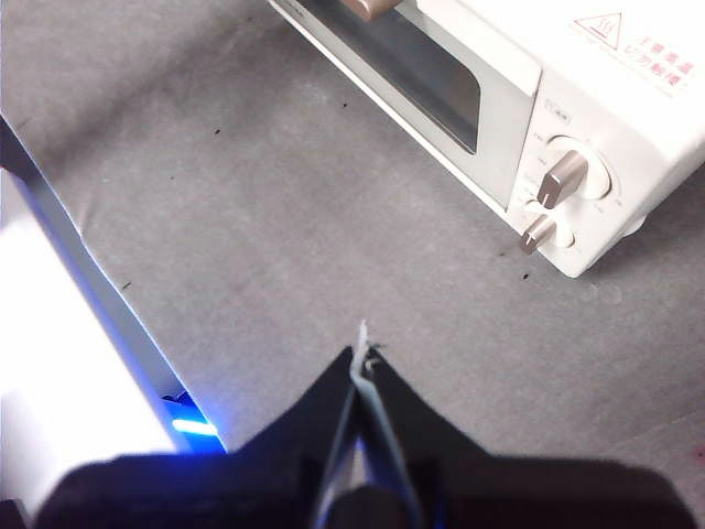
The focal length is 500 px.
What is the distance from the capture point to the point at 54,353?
421mm

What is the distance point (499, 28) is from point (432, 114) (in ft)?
0.436

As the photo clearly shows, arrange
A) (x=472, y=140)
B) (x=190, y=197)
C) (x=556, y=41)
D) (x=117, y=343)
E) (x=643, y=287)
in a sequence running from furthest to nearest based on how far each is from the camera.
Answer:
(x=190, y=197), (x=117, y=343), (x=643, y=287), (x=472, y=140), (x=556, y=41)

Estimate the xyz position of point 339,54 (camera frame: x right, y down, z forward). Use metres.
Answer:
(-0.018, -0.172, 0.412)

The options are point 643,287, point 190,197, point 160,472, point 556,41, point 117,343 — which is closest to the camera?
point 160,472

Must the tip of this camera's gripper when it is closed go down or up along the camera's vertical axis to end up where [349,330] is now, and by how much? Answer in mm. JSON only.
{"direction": "down", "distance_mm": 27}

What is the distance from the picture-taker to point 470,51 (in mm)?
241

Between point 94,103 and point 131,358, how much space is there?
0.860ft

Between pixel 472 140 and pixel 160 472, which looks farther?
pixel 472 140

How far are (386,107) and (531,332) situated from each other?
209mm

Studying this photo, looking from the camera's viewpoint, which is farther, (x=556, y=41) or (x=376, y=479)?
(x=556, y=41)

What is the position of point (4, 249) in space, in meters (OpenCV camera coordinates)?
(-0.330, -0.012, 0.461)

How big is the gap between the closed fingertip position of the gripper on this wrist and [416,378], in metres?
0.247

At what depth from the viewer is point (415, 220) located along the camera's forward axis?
1.328 ft

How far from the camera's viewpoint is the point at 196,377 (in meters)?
0.398

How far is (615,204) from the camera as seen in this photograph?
0.763 feet

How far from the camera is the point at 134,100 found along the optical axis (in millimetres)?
488

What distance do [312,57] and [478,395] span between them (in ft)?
1.100

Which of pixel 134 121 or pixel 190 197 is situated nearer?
pixel 190 197

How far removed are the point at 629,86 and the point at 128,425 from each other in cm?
40.0

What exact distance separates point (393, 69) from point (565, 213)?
0.156 m

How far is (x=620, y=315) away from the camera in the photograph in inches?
14.10

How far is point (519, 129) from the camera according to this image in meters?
0.255

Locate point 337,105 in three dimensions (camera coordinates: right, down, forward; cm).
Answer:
(-2.1, -14.2, 44.9)

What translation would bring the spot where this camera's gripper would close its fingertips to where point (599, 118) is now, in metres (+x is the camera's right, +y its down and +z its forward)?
(0.095, -0.083, 0.064)

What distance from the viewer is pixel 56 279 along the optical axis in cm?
44.3

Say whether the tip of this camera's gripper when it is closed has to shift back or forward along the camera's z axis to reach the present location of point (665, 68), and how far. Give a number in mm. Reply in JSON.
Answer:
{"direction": "forward", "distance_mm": 52}
